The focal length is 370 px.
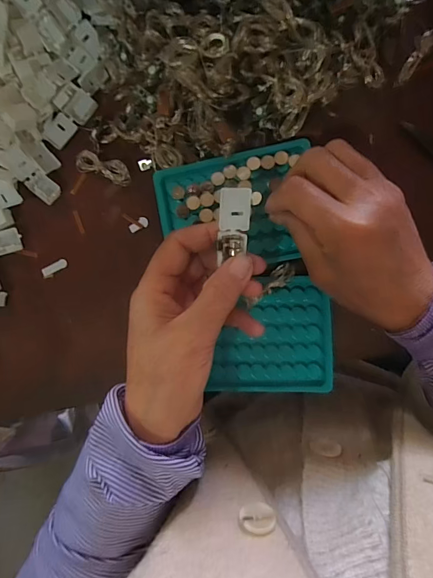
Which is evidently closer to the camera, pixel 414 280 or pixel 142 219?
pixel 414 280

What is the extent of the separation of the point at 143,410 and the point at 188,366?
0.038m

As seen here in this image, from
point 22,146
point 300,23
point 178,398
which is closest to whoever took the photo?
point 178,398

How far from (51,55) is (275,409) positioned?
1.241 feet

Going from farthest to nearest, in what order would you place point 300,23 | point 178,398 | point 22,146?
1. point 22,146
2. point 300,23
3. point 178,398

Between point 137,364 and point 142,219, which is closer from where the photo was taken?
point 137,364

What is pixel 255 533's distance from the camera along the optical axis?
8.85 inches

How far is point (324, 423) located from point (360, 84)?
29.6 centimetres

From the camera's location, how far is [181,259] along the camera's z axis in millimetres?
249

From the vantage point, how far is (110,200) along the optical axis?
334mm

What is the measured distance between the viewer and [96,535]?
24.1 centimetres

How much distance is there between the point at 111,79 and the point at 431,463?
15.26 inches

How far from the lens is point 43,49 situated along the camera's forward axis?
32.0cm

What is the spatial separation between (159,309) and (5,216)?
0.638 feet

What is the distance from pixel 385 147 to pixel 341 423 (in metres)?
0.242

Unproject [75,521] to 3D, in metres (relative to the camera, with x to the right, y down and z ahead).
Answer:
(-0.092, 0.152, 0.248)

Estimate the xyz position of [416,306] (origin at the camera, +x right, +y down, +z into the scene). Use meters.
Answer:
(0.130, 0.011, 0.246)

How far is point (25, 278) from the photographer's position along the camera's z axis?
1.100 ft

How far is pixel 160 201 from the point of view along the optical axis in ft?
1.017

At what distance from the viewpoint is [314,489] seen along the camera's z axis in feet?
0.871

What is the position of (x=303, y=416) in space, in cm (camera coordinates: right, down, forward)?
(7.8, 11.4, 33.9)

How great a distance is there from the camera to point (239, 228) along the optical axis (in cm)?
24.2

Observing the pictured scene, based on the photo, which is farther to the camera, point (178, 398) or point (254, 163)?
point (254, 163)
